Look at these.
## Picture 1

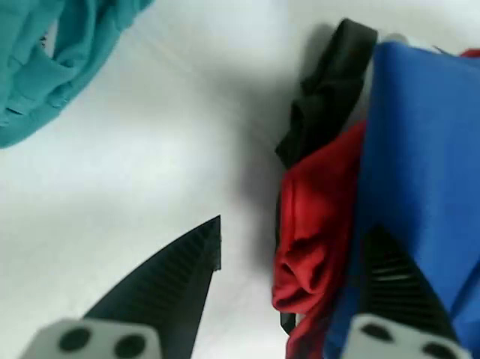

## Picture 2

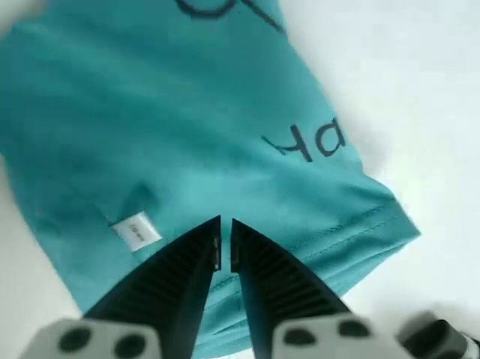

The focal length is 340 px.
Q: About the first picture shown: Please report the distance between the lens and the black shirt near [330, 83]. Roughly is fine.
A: 16cm
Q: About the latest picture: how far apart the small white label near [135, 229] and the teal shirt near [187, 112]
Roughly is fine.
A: 6cm
